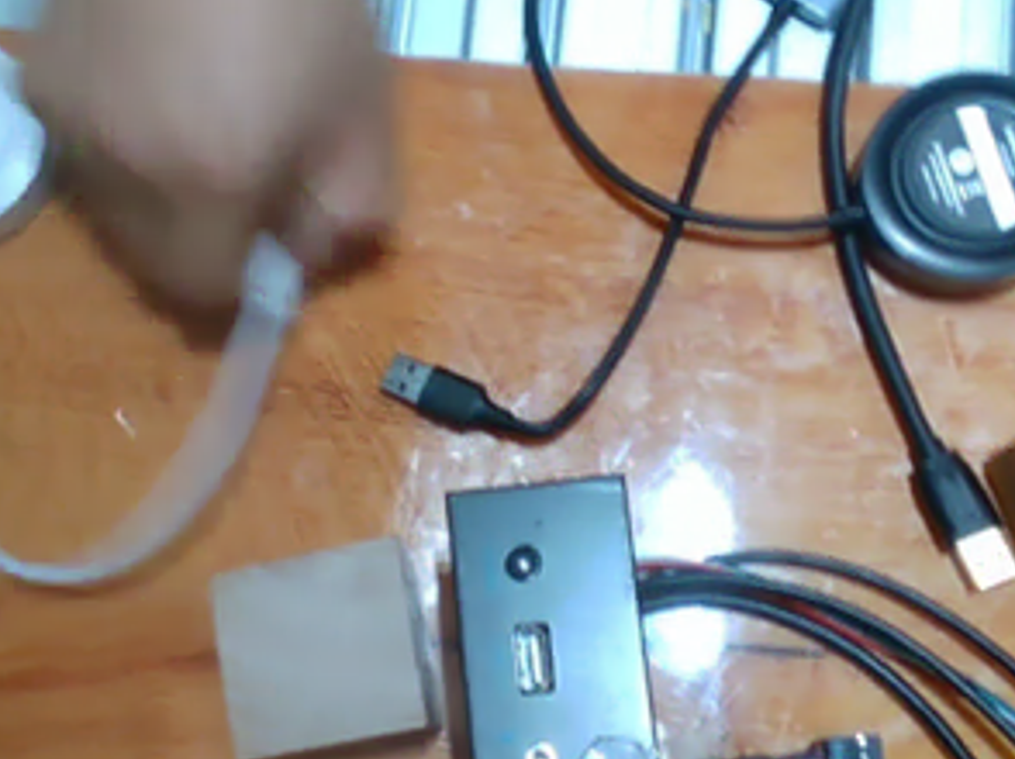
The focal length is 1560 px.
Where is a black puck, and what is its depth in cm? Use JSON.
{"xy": [978, 153], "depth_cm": 42.3}
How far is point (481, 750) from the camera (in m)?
0.34
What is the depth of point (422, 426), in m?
0.44
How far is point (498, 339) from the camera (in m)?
0.45
